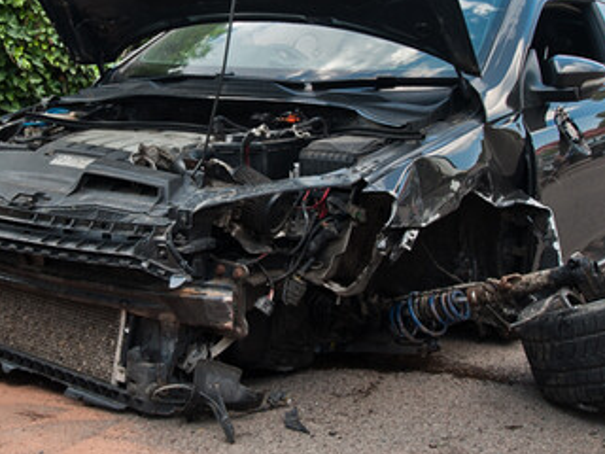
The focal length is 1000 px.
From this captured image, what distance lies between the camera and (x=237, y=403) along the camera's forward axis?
3.37m

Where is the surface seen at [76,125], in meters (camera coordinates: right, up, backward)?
(-0.95, 0.43, -4.19)

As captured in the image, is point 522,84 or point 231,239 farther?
point 522,84

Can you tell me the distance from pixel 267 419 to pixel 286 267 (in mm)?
542

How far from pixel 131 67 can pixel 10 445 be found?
7.68 ft

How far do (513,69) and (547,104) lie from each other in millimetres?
263

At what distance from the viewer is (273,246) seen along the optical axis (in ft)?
10.6

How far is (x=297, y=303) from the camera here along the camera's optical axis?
142 inches

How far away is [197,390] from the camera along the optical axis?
3.24 meters

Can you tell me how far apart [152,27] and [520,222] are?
2.10 metres

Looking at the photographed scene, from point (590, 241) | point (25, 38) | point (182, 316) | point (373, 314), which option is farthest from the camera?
point (25, 38)

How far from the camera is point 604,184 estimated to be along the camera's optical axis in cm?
478

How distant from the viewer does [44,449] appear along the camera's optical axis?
3.06m

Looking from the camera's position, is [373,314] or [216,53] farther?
[216,53]

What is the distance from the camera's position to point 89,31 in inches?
199

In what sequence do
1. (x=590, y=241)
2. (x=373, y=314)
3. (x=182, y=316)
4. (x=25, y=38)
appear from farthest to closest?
(x=25, y=38), (x=590, y=241), (x=373, y=314), (x=182, y=316)

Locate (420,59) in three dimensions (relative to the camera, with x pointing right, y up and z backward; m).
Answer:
(0.50, 0.71, -4.22)

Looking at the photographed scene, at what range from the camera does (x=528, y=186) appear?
4.08 meters

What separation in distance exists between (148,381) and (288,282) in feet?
1.78

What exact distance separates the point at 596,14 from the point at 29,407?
3622 millimetres

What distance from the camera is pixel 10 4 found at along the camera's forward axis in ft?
23.3

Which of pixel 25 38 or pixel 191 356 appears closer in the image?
pixel 191 356

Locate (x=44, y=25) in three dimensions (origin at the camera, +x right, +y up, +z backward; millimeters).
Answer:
(-1914, 1496, -7335)
